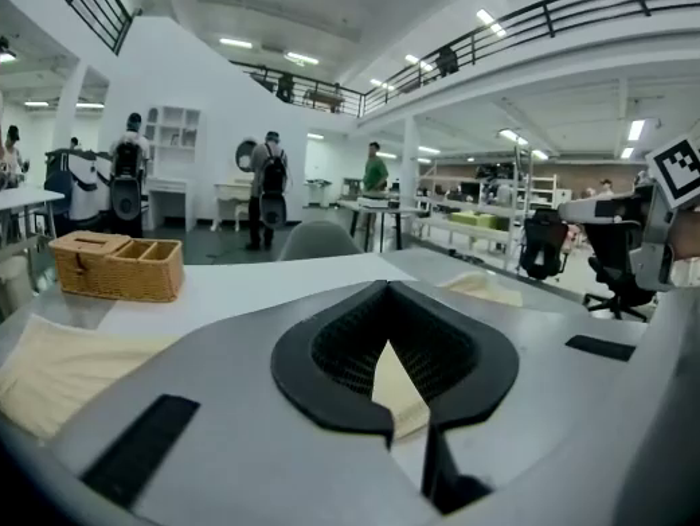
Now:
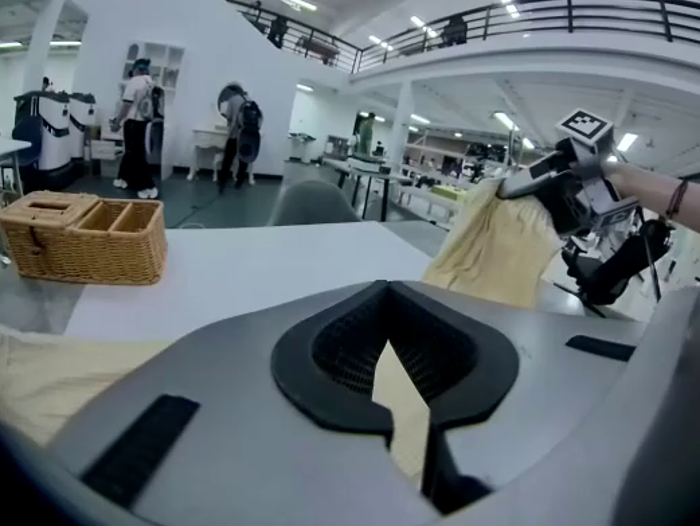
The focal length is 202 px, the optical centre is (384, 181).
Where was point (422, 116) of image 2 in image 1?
[432, 147]
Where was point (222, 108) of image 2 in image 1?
[241, 162]
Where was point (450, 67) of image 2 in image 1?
[447, 97]
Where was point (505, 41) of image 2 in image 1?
[494, 60]
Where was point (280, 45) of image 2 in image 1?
[288, 99]
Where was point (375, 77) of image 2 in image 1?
[380, 117]
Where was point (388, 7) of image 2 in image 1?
[383, 51]
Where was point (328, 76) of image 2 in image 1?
[336, 122]
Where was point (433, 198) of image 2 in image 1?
[452, 226]
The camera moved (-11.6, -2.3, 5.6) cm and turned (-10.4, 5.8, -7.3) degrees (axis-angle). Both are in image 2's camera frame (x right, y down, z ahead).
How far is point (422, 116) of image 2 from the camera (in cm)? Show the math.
Same point in image 1: (432, 147)
Lens distortion: small
With the camera's turn undone = (432, 147) rotated by (10.4, -5.8, 7.3) degrees = (419, 114)
Shift in x = 419 - 422 = -3 px, too small to triangulate
Depth by eye ≈ 578.0 cm
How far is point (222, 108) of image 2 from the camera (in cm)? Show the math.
Same point in image 1: (241, 162)
Lens distortion: too large to triangulate
Depth by eye ≈ 265.4 cm
